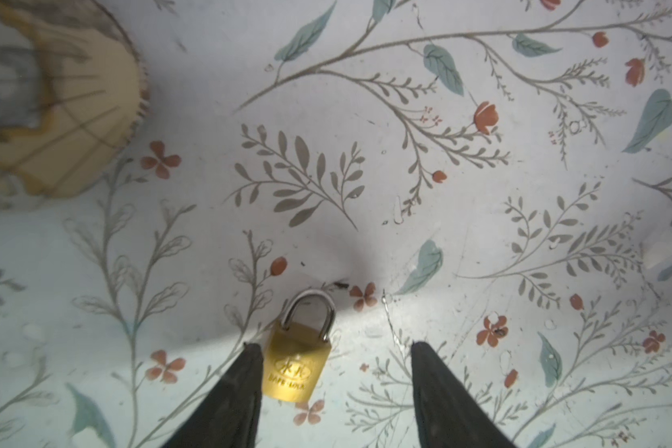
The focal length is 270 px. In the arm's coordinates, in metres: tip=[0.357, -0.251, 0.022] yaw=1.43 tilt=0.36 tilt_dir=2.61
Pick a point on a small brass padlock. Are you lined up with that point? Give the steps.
Small brass padlock: at (297, 362)
Where the gripper would land: (331, 325)
Error right in the picture: about -0.014 m
Error up in the picture: about -0.007 m
Picture right, in the arm's axes = (cos(yaw), sin(yaw)) = (cos(1.43), sin(1.43)) = (0.140, 0.990)
Picture up, in the arm's axes = (-sin(yaw), cos(yaw)) = (-0.990, 0.140)
Move = error right * picture right + error up * picture up = -0.014 * (0.140, 0.990) + (-0.007) * (-0.990, 0.140) = (0.005, -0.015) m
Goal = tip + move = (0.357, -0.251) + (0.005, -0.015) = (0.362, -0.266) m
Length of the move = sqrt(0.005^2 + (-0.015)^2) = 0.016 m
Lined up (within 0.02 m)? 0.016 < 0.02, so yes
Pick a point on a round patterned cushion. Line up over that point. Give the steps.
Round patterned cushion: at (52, 90)
Where the gripper would land: (331, 325)
Error right in the picture: about -0.069 m
Error up in the picture: about 0.080 m
Picture right, in the arm's axes = (cos(yaw), sin(yaw)) = (cos(1.43), sin(1.43)) = (0.140, 0.990)
Picture up, in the arm's axes = (-sin(yaw), cos(yaw)) = (-0.990, 0.140)
Move = error right * picture right + error up * picture up = -0.069 * (0.140, 0.990) + 0.080 * (-0.990, 0.140) = (-0.089, -0.057) m
Goal = tip + move = (0.357, -0.251) + (-0.089, -0.057) = (0.268, -0.308) m
Length of the move = sqrt((-0.089)^2 + (-0.057)^2) = 0.106 m
Already lined up (within 0.02 m)? 0.106 >= 0.02, so no
